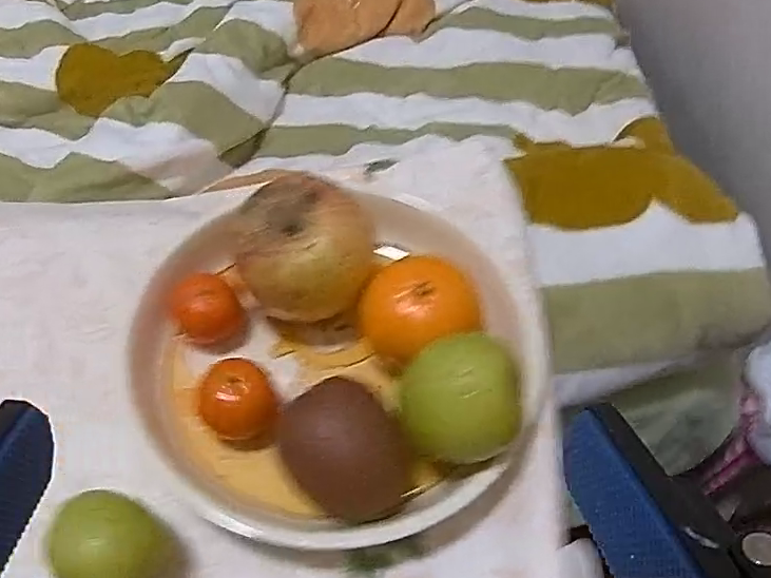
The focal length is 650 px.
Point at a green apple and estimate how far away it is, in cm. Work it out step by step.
Position in the image: (462, 408)
Edge pixels: (400, 404), (519, 393)
Span in pixels = √((519 − 400)² + (404 − 393)²) = 120 px
True span ≈ 4.8 cm
Distance from the camera = focal length × true span ÷ span in pixels = 650 × 4.8 ÷ 120 = 26.0 cm
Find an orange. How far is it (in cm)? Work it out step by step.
Position in the image: (416, 300)
Edge pixels: (360, 330), (469, 280)
Span in pixels = √((469 − 360)² + (330 − 280)²) = 120 px
True span ≈ 5.5 cm
Distance from the camera = focal length × true span ÷ span in pixels = 650 × 5.5 ÷ 120 = 29.8 cm
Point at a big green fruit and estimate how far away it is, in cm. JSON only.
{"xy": [104, 546], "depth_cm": 22.0}
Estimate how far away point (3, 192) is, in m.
0.67
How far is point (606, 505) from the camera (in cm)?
9.0
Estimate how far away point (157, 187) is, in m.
0.63
